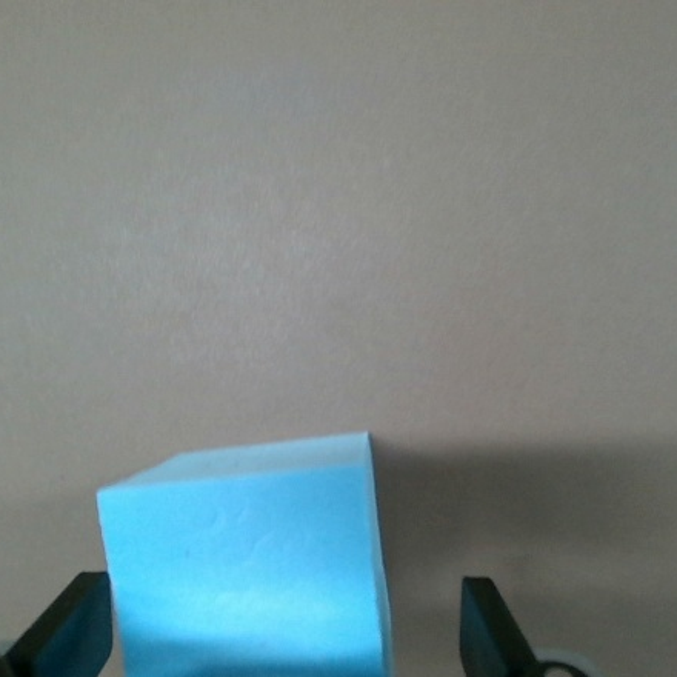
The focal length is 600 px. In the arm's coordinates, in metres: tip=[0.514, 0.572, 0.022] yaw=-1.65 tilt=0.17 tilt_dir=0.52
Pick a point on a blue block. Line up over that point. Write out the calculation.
Blue block: pixel (245, 565)
Spot straight below the gripper: (290, 588)
Gap right in the picture ≈ -0.004 m
Gap up in the picture ≈ 0.017 m
Picture right, in the arm's axes = (cos(yaw), sin(yaw)) = (cos(-1.65), sin(-1.65)) = (-0.079, -0.997)
Picture up, in the arm's axes = (-sin(yaw), cos(yaw)) = (0.997, -0.079)
Move = gap right × picture right + gap up × picture up = -0.004 × (-0.079, -0.997) + 0.017 × (0.997, -0.079) = (0.017, 0.003) m
New position = tip + move = (0.514, 0.572) + (0.017, 0.003) = (0.531, 0.575) m
Length of the move = √(0.017² + 0.003²) = 0.017 m
Already lined up (within 0.02 m)? 0.017 < 0.02, so yes
